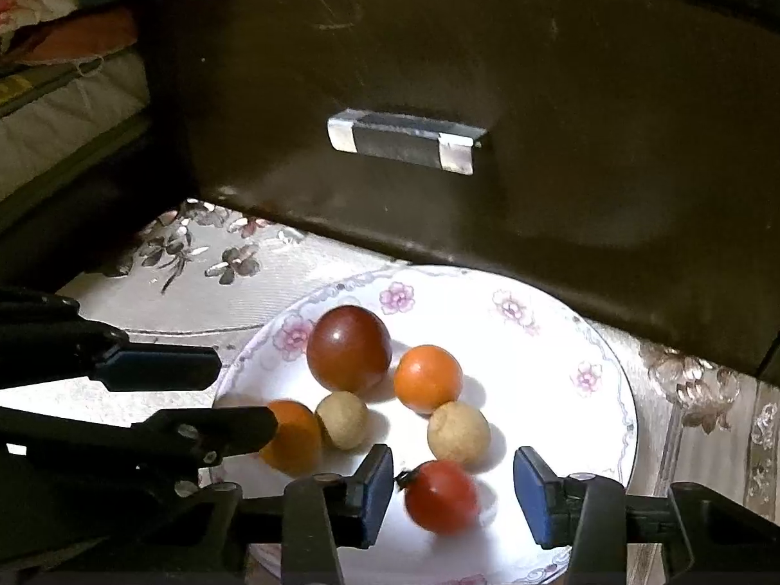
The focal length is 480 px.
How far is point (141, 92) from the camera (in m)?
0.308
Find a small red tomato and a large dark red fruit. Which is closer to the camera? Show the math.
Small red tomato: at (441, 495), depth ≈ 16.5 cm
Large dark red fruit: at (348, 346), depth ≈ 20.4 cm
Comparison: 16.5 < 20.4
Answer: small red tomato
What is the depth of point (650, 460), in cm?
20.5
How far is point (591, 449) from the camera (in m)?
0.186
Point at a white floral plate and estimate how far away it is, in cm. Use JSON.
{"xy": [583, 338], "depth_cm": 22.0}
